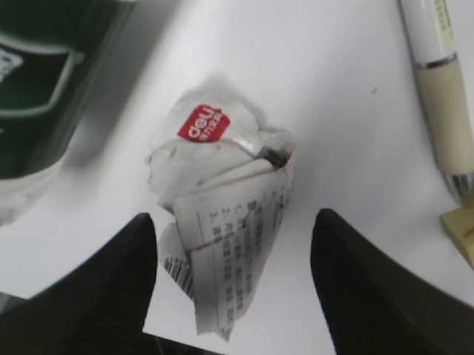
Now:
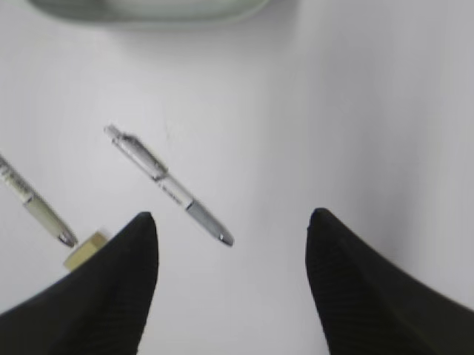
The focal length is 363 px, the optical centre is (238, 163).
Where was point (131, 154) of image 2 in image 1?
out of view
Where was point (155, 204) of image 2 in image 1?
out of view
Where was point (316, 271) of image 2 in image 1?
on the gripper
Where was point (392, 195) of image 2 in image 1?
out of view
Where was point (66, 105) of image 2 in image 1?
out of view
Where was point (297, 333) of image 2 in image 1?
out of view
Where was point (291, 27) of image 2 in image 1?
out of view
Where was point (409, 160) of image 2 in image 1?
out of view
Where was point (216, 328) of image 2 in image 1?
out of view
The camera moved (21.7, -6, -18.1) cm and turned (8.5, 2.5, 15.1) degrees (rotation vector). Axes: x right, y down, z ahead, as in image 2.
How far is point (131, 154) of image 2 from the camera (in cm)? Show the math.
Match in image 1: out of view, so can't triangulate
Depth by eye ~ 29.3 cm
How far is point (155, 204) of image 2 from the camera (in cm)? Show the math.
Match in image 1: out of view, so can't triangulate
Depth by eye ~ 31.1 cm
